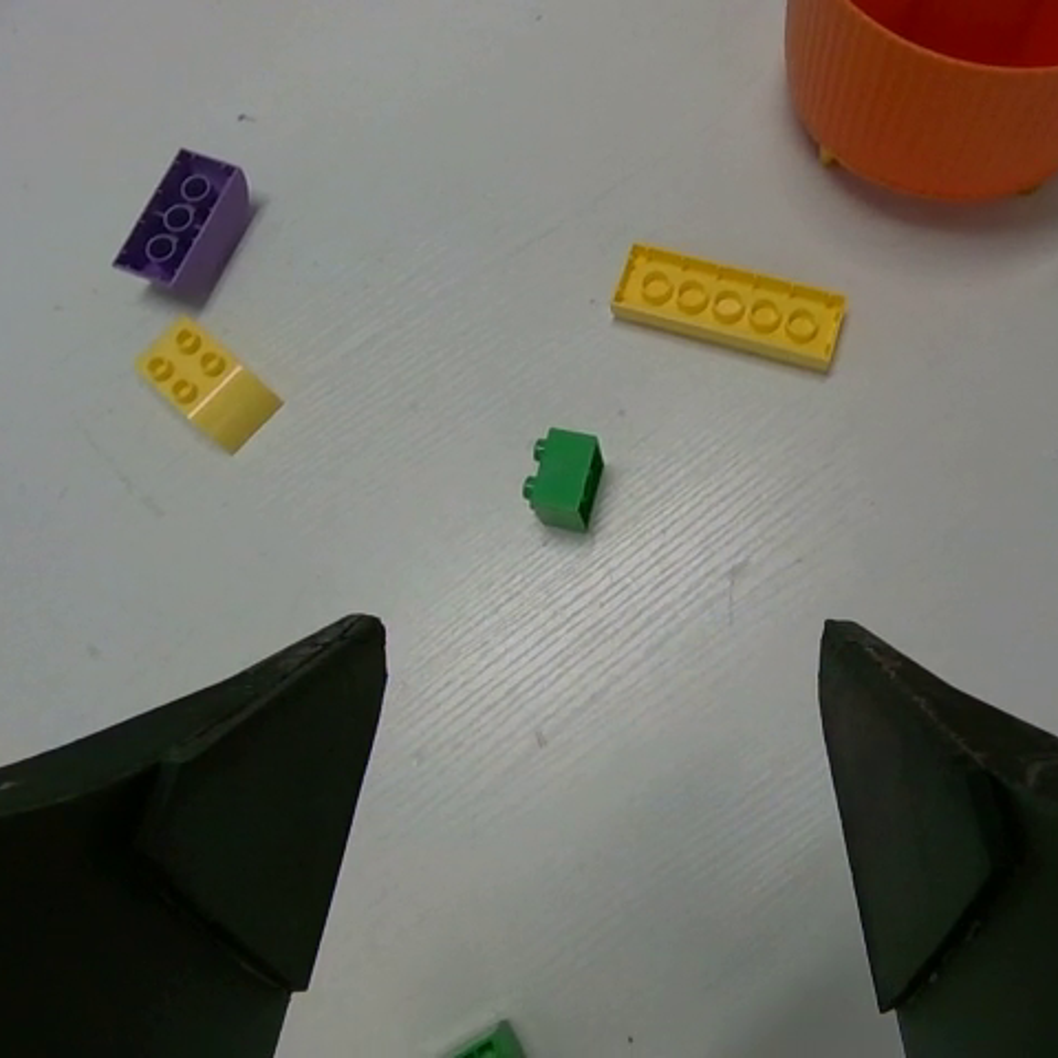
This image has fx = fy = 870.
> Does the yellow lego @ 785,320 need to be pushed right or left to be horizontally centred in the photo?
left
> Which way along the image's horizontal axis does the purple lego @ 184,241 need to go to meet the small green lego @ 560,494? Reply with left or right.
right
> Image-space vertical direction needed to move the yellow lego @ 785,320 onto the small green lego @ 560,494: up or down?
down
> Relative to the photo, should the purple lego @ 184,241 be pushed down or up so it arrives at the small green lego @ 560,494?
down
